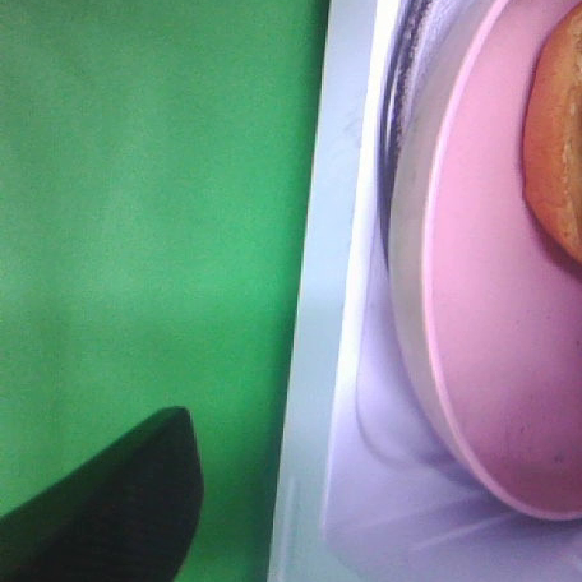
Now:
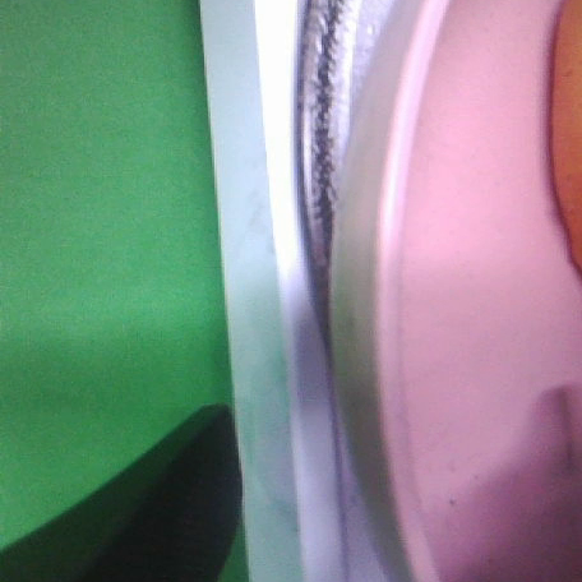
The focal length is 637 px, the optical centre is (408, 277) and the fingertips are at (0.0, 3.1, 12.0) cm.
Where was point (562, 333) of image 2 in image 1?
[514, 241]
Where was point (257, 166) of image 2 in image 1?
[358, 96]
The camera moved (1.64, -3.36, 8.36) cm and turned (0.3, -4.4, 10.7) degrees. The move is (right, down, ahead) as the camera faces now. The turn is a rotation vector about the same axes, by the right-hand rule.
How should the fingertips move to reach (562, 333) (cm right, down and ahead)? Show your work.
Same point in image 1: (514, 241)
Lens distortion: small
With the camera's turn undone = (514, 241) rotated by (-0.3, 4.4, -10.7) degrees = (556, 220)
Shift in y = 220 - 333 = -113 px
Pixels from centre = 220 - 277 = -57 px
Depth = (focal length · move down - pixels from centre · move ahead) / shift = (637 · (-3.36) - (-57) · 8.36) / (-113) = (-2140.32 - (-476.52)) / (-113) = -1663.8 / (-113) = 14.7 cm
Right of the camera = (x - centre x) · depth / focal length = (562 - 408) · 14.7 / 637 = 3.6 cm
Down from the camera = (y - centre y) · depth / focal length = (333 - 277) · 14.7 / 637 = 1.3 cm
From the fingertips = (right, down, depth) - fingertips = (3.6, 1.3, 14.7) - (0.0, 3.1, 12.0) = (3.6, -1.8, 2.7) cm
Is that point where the fingertips would close? no
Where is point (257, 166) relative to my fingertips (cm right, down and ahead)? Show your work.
Same point in image 1: (358, 96)
Lens distortion: small
With the camera's turn undone = (358, 96) rotated by (-0.3, 4.4, -10.7) degrees = (375, 108)
Shift in x = 375 - 257 = 118 px
Pixels from centre = 375 - 408 = -33 px
Depth = (focal length · move right - pixels from centre · move ahead) / shift = (637 · 1.64 - (-33) · 8.36) / 118 = (1044.68 - (-275.88)) / 118 = 1320.56 / 118 = 11.2 cm
Right of the camera = (x - centre x) · depth / focal length = (257 - 408) · 11.2 / 637 = -2.7 cm
Down from the camera = (y - centre y) · depth / focal length = (166 - 277) · 11.2 / 637 = -2.0 cm
From the fingertips = (right, down, depth) - fingertips = (-2.7, -2.0, 11.2) - (0.0, 3.1, 12.0) = (-2.7, -5.1, -0.8) cm
Is that point where the fingertips would close? no
